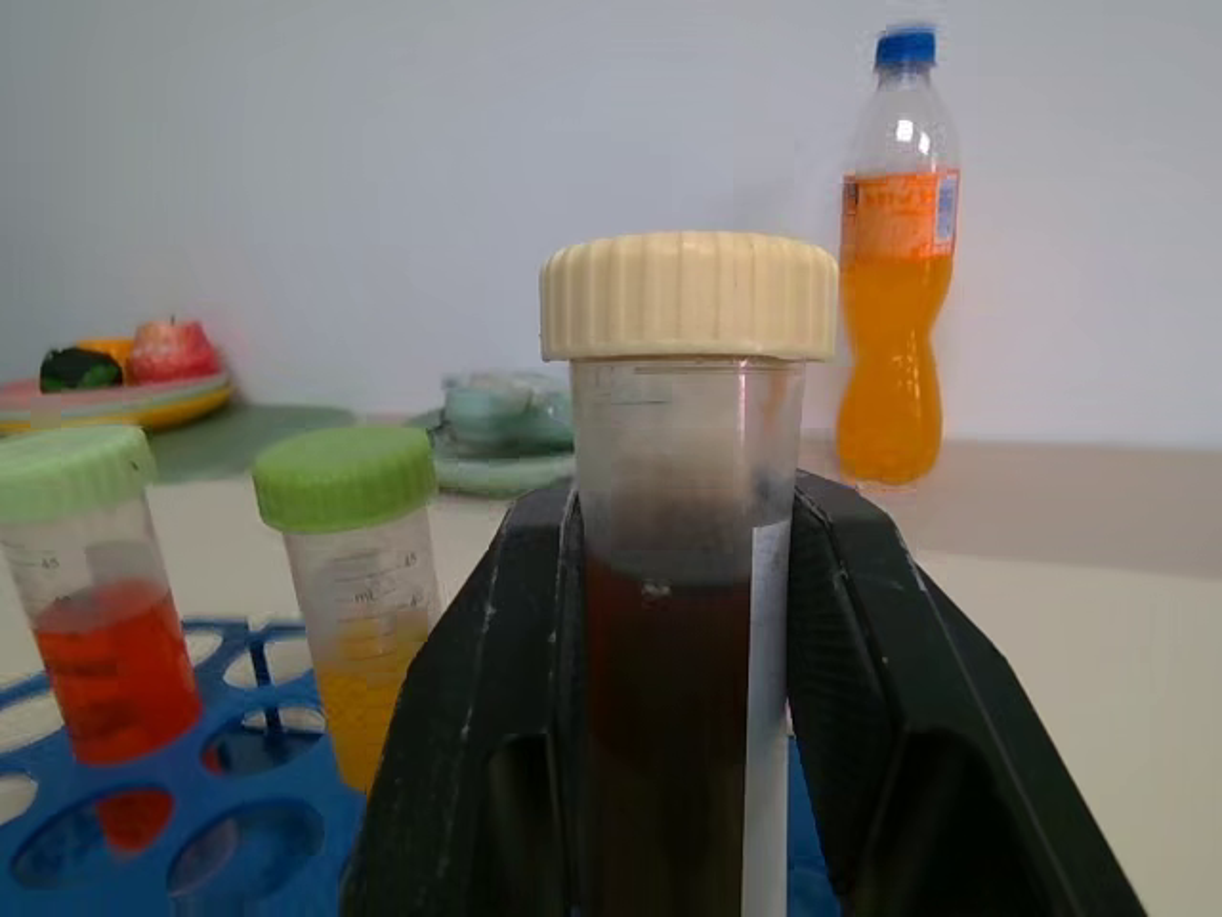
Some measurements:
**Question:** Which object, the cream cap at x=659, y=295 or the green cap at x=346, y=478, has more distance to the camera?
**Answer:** green cap

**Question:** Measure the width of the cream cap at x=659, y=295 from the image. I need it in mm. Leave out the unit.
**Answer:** 11

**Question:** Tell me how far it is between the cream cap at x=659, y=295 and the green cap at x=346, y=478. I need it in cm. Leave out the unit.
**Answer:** 9.4

